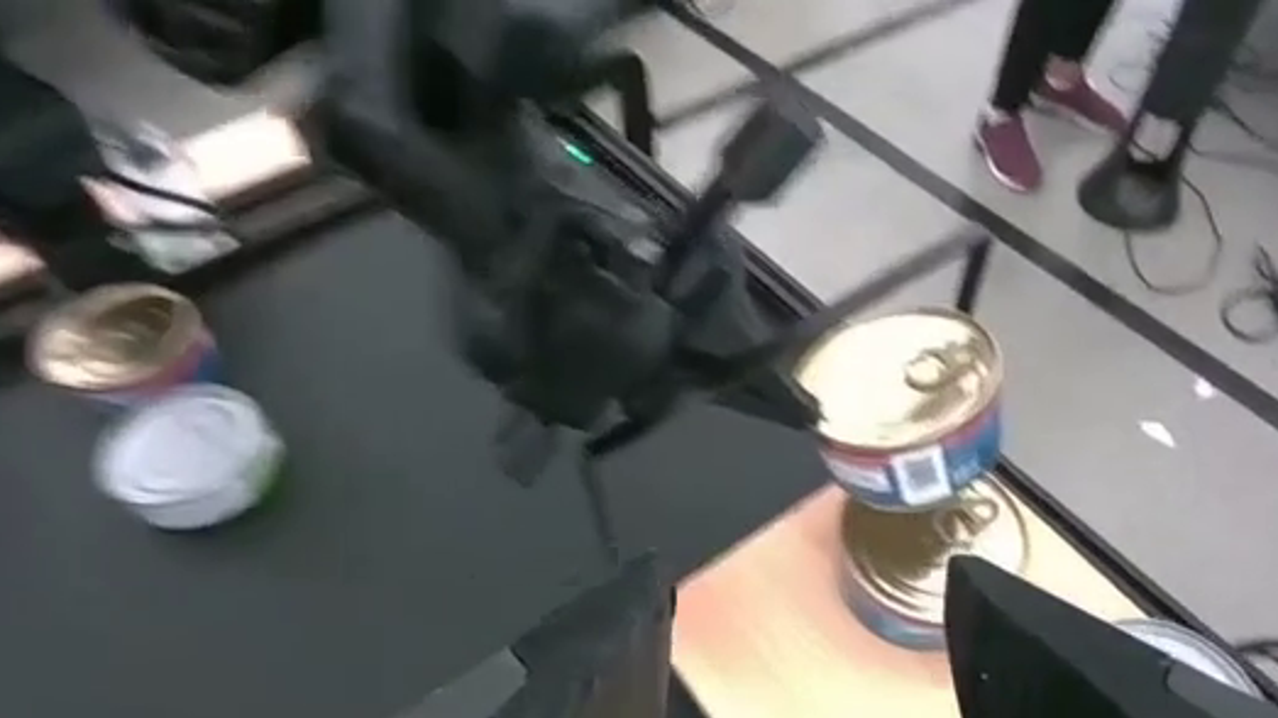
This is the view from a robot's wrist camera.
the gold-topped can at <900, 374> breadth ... 3.0 inches
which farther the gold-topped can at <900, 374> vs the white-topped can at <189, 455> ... the white-topped can
